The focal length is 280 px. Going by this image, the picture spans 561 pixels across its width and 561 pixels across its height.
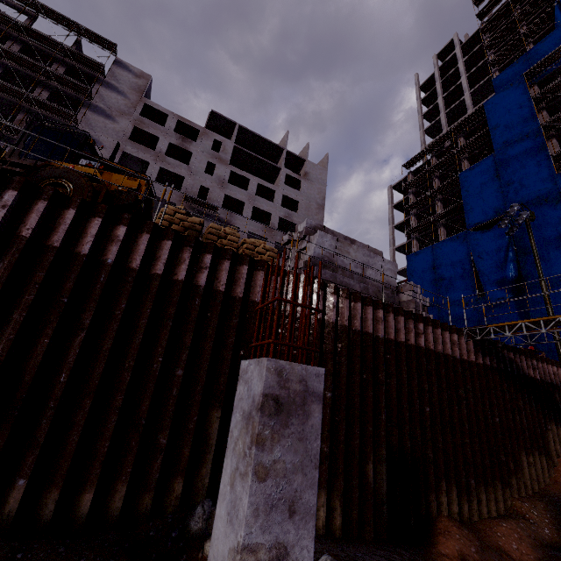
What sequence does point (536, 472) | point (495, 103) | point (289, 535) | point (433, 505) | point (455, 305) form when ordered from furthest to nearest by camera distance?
point (495, 103) > point (455, 305) > point (536, 472) > point (433, 505) > point (289, 535)

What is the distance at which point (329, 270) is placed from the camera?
988cm

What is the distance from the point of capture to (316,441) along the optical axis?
2.36 m

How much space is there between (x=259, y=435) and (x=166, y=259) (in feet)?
17.7

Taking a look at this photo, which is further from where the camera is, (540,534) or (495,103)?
(495,103)

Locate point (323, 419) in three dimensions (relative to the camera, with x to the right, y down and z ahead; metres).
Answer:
(1.12, 3.67, 7.42)

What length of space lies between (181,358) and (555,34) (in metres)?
52.7

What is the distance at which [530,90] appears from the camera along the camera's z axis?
31.0 meters

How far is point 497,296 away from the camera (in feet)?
85.4

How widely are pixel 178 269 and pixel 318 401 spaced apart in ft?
17.3

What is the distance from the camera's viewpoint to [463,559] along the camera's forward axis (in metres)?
7.00

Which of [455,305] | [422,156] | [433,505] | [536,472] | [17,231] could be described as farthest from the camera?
[422,156]

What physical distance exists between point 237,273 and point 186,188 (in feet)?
99.7

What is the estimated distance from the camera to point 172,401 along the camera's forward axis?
5836 mm

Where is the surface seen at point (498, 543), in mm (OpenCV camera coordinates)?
(6194, 7490, 7977)

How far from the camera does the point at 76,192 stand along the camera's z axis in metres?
7.98

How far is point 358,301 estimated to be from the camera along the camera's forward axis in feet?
30.0

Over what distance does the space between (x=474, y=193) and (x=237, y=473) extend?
3843 centimetres

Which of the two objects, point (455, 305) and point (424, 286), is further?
point (424, 286)

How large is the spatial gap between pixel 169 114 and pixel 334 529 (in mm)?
42656

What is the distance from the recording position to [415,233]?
39.6 meters

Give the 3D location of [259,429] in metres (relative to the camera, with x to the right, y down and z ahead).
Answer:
(-0.17, 1.15, 2.17)
